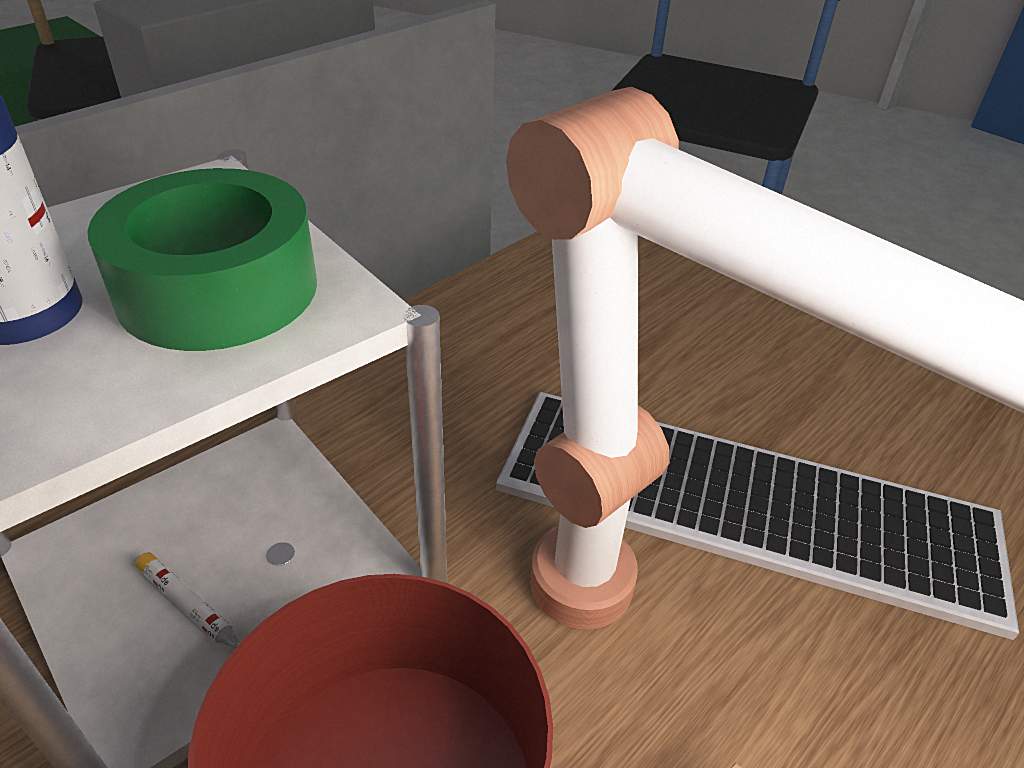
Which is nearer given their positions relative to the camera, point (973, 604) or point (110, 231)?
point (110, 231)

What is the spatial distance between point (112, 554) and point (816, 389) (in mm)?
688

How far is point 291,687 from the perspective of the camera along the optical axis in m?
0.55

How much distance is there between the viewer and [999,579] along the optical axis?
657 millimetres

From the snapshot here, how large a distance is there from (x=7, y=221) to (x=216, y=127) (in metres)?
0.56

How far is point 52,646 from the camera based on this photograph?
0.58 m

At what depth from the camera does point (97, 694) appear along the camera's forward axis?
1.819ft

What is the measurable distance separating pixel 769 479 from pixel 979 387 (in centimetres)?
34.3

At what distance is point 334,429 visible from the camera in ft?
2.55

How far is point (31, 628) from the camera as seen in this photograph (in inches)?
23.93

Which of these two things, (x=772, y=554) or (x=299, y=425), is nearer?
(x=772, y=554)

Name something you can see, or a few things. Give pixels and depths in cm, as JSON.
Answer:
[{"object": "marker", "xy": [186, 599], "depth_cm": 59.6}]

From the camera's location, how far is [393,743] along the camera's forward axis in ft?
1.80

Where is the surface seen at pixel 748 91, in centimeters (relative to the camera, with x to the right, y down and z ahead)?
(55.5, -68.6, 187.0)

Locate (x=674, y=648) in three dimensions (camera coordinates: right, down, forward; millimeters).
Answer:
(125, 204, 615)

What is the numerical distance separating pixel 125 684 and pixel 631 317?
43.4cm

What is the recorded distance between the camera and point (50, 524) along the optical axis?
2.165ft

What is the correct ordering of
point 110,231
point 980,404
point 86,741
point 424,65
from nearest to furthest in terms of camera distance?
point 110,231 < point 86,741 < point 980,404 < point 424,65
